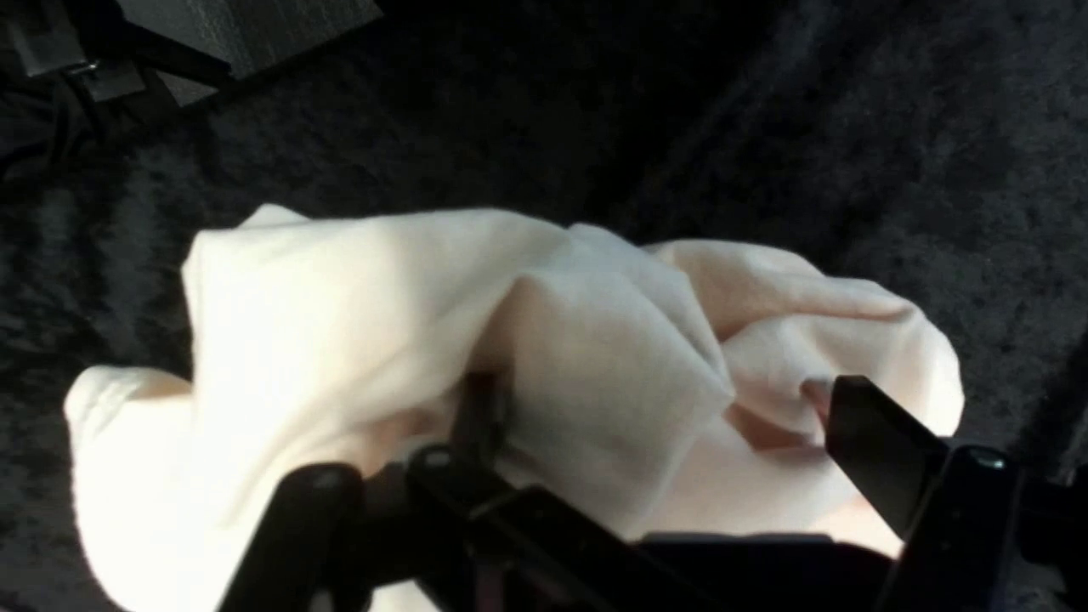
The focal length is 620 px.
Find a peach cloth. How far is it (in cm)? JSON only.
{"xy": [603, 366], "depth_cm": 14.1}
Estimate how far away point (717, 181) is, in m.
0.197
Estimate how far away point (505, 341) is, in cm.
14.3
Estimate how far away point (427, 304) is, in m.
0.141
